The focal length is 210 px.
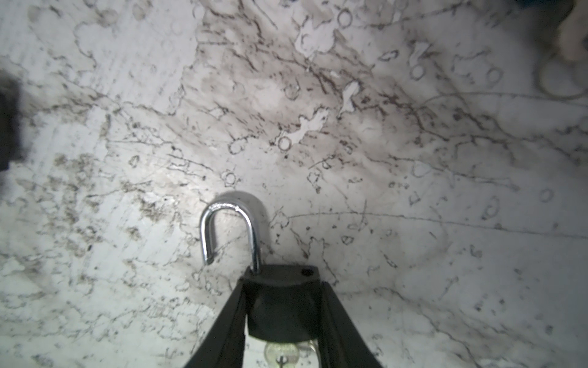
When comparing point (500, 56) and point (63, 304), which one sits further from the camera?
point (63, 304)

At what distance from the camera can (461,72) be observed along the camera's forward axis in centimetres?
7.7

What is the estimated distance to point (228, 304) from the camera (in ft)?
0.25

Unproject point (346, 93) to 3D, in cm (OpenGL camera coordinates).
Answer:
(2.4, 3.0, -7.9)

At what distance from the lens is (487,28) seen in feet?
0.24

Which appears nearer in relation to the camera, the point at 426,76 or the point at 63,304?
the point at 426,76

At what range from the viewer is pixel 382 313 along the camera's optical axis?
0.324 ft

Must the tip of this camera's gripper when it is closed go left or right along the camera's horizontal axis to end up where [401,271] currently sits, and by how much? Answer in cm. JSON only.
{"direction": "right", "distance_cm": 5.4}

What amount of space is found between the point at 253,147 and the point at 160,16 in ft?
0.18

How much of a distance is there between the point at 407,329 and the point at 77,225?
16.1cm

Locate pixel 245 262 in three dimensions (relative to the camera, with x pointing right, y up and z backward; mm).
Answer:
(-18, -37, -94)

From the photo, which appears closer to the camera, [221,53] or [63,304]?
[221,53]

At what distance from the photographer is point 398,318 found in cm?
9.9

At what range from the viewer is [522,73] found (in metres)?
0.08

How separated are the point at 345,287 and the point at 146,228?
0.09 metres

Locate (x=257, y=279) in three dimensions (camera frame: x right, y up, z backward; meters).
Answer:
(-0.012, -0.040, -0.086)

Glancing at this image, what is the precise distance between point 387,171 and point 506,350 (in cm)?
10.8

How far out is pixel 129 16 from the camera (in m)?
0.07

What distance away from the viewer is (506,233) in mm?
90

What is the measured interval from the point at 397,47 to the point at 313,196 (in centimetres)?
6.1

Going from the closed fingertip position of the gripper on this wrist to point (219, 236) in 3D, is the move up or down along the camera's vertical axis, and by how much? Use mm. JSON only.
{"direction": "up", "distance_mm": 26}

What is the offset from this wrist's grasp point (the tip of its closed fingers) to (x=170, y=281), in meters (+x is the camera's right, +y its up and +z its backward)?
(-0.053, 0.004, -0.003)

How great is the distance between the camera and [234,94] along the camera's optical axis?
80mm

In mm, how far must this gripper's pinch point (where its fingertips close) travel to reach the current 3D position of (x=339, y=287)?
26

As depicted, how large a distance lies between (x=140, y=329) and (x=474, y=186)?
0.548ft
